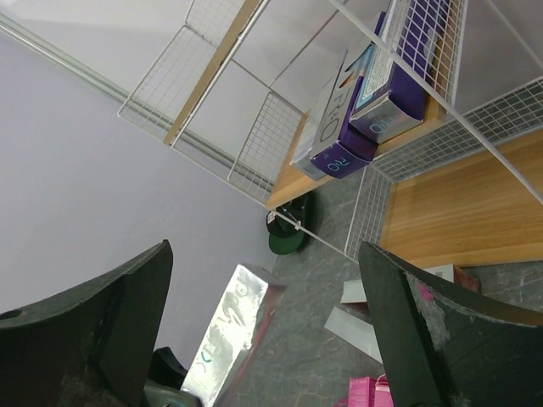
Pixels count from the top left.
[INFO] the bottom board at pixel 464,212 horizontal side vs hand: right
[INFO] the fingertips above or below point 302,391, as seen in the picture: above
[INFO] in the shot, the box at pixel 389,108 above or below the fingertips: above
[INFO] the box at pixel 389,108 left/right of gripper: right
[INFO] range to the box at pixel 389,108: 251 mm
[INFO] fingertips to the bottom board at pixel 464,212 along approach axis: 218 mm
